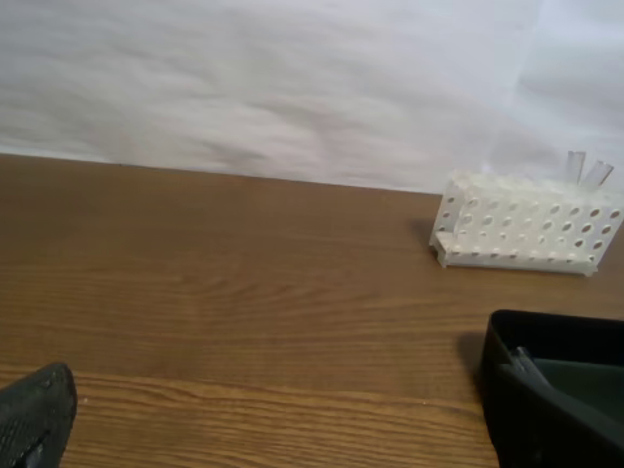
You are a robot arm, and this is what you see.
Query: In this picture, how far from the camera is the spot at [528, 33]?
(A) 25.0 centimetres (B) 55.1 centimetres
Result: B
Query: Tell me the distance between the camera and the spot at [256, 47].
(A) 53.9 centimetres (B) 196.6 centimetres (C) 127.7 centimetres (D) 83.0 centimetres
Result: A
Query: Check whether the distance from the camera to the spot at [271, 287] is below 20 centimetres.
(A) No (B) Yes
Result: A
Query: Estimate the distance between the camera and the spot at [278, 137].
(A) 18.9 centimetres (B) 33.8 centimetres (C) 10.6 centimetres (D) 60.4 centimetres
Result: D
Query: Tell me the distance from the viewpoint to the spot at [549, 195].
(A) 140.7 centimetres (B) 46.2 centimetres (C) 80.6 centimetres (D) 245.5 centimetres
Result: B
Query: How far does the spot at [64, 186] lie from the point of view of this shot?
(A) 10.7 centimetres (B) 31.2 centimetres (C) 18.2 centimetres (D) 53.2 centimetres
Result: D
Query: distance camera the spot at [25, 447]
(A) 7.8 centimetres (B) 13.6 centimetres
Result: A
